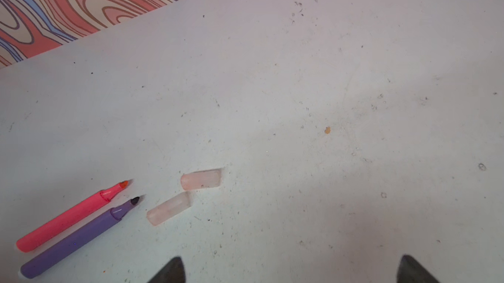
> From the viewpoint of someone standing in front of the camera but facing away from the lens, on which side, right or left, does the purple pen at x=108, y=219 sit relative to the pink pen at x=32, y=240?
right
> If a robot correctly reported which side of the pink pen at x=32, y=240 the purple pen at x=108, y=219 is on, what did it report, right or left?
right
